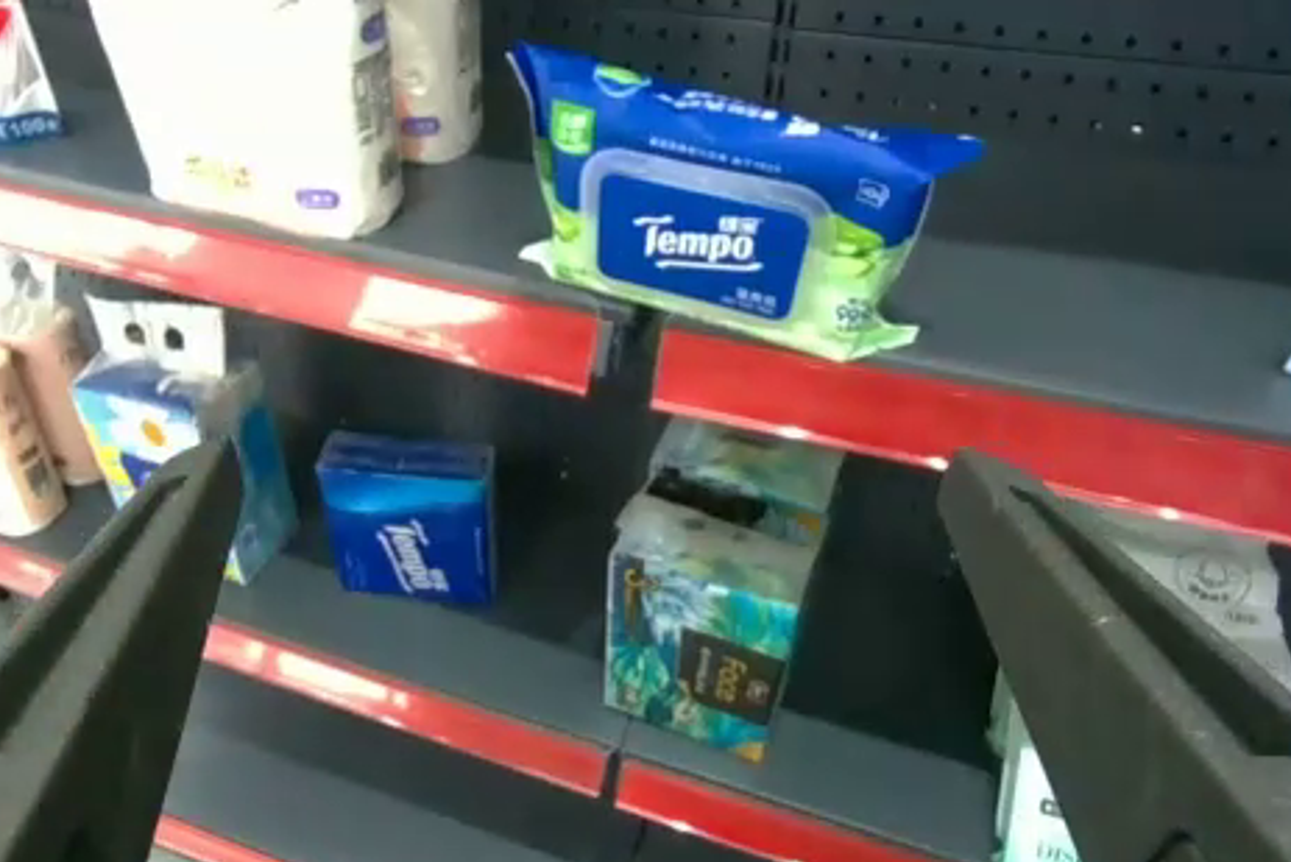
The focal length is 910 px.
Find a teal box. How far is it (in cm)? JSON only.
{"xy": [706, 576], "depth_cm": 61.3}
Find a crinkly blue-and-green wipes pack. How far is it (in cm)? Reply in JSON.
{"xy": [737, 210], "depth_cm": 39.3}
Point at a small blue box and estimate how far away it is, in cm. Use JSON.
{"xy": [408, 489], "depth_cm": 77.8}
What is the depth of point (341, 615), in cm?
87.1
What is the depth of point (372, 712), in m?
0.826
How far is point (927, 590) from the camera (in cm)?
86.0
